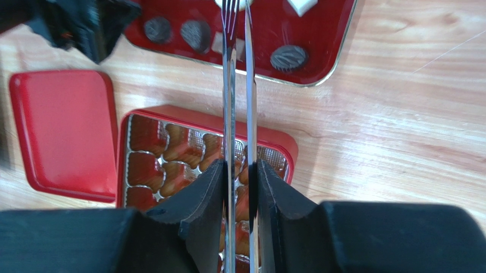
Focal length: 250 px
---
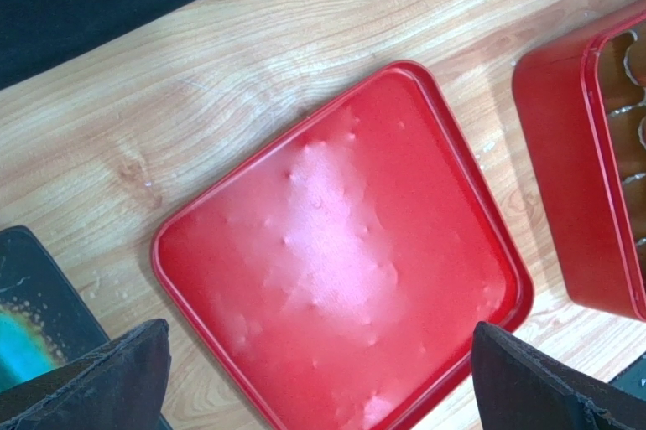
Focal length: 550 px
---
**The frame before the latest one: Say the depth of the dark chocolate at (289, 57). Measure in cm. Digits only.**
23.3

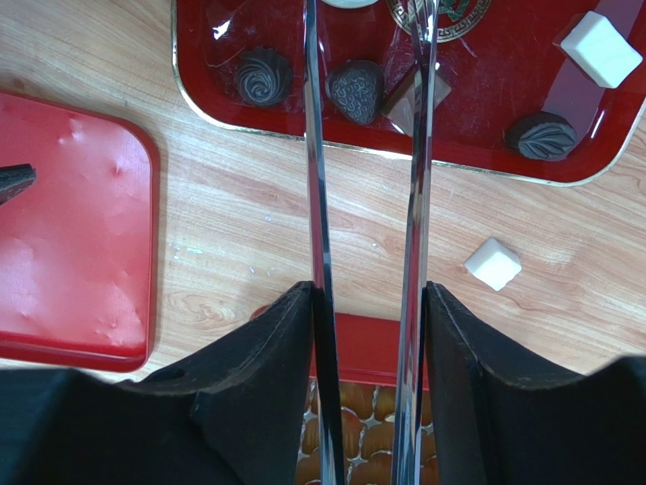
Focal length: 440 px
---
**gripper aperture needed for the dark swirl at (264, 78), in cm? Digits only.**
2.8

